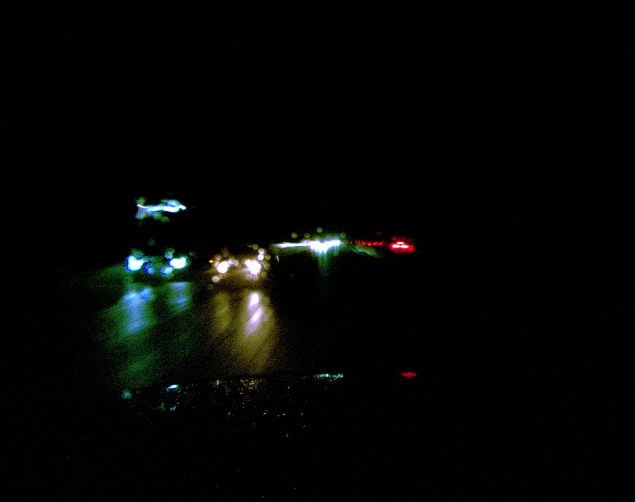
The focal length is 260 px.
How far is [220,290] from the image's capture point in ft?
30.8

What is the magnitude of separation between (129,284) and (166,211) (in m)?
3.59

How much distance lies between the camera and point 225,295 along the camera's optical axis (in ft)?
29.3

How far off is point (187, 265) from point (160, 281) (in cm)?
142

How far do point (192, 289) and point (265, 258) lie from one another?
113 inches

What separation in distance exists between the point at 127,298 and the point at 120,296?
629 millimetres

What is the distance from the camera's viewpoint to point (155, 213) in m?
12.1

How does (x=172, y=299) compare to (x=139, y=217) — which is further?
(x=139, y=217)

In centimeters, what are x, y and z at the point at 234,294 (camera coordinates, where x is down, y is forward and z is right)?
(152, 936, -292)

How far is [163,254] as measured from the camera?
39.2 ft

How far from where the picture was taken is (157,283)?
1188cm

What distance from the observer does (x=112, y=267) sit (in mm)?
15704

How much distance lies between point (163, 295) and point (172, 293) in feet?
1.00

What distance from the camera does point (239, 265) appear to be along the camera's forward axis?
9.62m

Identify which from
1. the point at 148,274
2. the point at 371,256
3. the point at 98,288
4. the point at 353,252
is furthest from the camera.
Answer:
the point at 353,252

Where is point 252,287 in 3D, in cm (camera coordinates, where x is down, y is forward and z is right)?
(137, 977, -240)

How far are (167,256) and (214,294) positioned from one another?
4.54 metres

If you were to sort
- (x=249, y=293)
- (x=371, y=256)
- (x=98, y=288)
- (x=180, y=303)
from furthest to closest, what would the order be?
(x=371, y=256) → (x=98, y=288) → (x=249, y=293) → (x=180, y=303)

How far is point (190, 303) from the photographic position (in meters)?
7.69

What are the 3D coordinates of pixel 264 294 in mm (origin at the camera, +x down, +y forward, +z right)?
(1395, 8553, -1710)

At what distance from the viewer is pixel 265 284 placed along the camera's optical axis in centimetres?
1022

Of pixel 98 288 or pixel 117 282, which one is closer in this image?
pixel 98 288
